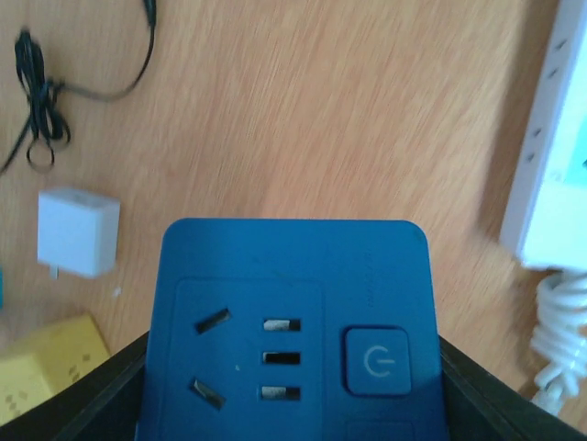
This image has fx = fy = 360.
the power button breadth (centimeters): 1.2
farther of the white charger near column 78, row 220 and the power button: white charger
